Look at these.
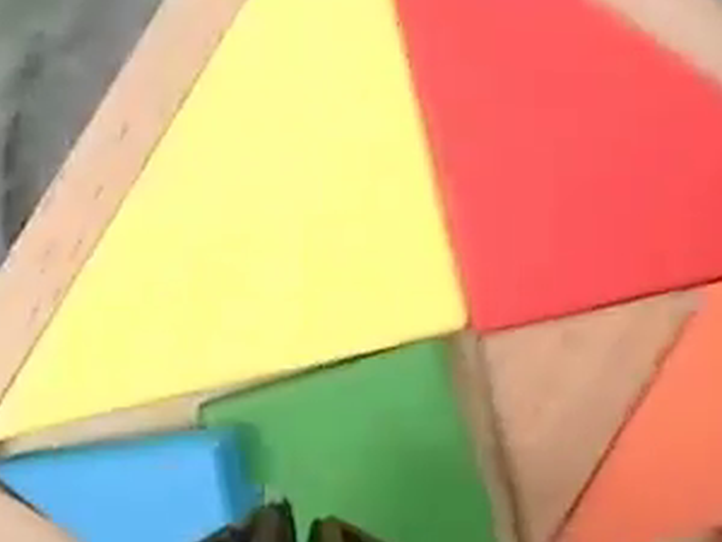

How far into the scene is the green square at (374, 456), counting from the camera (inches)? 6.2 inches
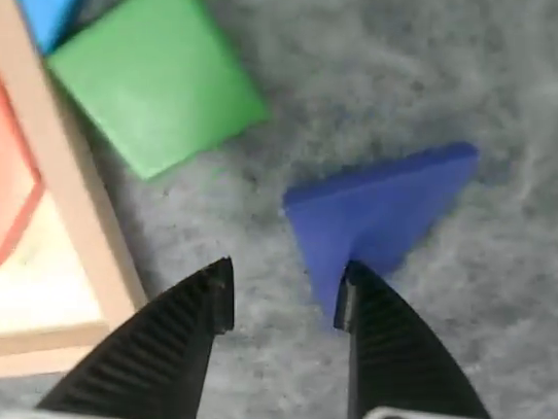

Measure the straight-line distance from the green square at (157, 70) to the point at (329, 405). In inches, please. 5.0 inches
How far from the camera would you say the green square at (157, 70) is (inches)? 3.9 inches
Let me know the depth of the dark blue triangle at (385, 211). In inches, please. 4.8 inches
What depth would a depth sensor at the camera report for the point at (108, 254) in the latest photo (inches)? 4.9 inches
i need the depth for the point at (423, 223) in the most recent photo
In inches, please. 4.9 inches
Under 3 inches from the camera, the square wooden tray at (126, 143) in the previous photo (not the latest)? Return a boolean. false
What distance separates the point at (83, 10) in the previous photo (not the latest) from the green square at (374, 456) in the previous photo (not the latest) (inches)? 3.1 inches
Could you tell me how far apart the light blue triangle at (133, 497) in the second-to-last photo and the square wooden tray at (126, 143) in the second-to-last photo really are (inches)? 2.0 inches
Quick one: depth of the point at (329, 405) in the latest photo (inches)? 6.6 inches
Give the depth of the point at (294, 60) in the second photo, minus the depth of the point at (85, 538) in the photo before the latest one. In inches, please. -1.9 inches
